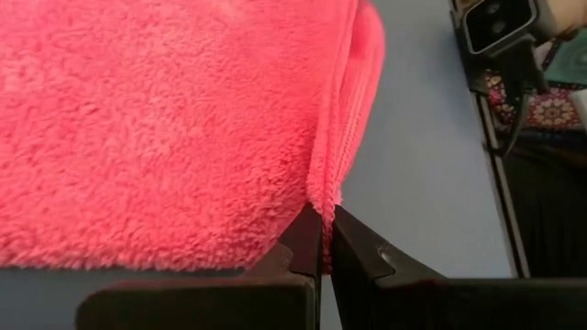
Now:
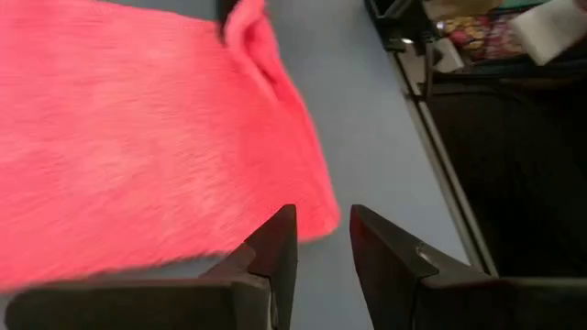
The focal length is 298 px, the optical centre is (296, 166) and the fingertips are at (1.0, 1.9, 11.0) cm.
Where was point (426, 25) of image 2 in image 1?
[530, 75]
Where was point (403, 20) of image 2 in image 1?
[498, 62]
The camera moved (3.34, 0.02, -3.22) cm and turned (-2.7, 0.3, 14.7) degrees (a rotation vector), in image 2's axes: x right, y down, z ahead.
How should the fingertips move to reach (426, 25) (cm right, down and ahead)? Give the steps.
Match in image 1: (530, 75)
Lens distortion: small
Without the rotation = (530, 75) rotated by (2.7, -0.3, -14.7) degrees = (499, 2)
Shift in x = 499 - 426 = 73 px
Pixels from centre = 499 - 296 = 203 px
Depth = (focal length × move right - pixels from centre × move ahead) / shift = (298 × 3.34 - 203 × (-3.22)) / 73 = (995.32 - (-653.66)) / 73 = 1648.98 / 73 = 22.6 cm
Right of the camera ≈ 10.0 cm
Down from the camera ≈ -10.9 cm
From the fingertips = (right, down, depth) - fingertips = (10.0, -10.9, 22.6) - (1.0, 1.9, 11.0) = (9.0, -12.8, 11.6) cm
Is that point where the fingertips would close? no
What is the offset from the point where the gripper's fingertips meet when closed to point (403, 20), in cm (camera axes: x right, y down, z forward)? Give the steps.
Match in image 1: (498, 62)
Lens distortion: small
Without the rotation = (498, 62) rotated by (2.7, -0.3, -14.7) degrees = (465, -2)
Shift in x = 465 - 403 = 62 px
Pixels from centre = 465 - 296 = 169 px
Depth = (focal length × move right - pixels from centre × move ahead) / shift = (298 × 3.34 - 169 × (-3.22)) / 62 = (995.32 - (-544.18)) / 62 = 1539.5 / 62 = 24.8 cm
Right of the camera ≈ 9.0 cm
Down from the camera ≈ -12.3 cm
From the fingertips = (right, down, depth) - fingertips = (9.0, -12.3, 24.8) - (1.0, 1.9, 11.0) = (8.0, -14.2, 13.8) cm
Is that point where the fingertips would close? no
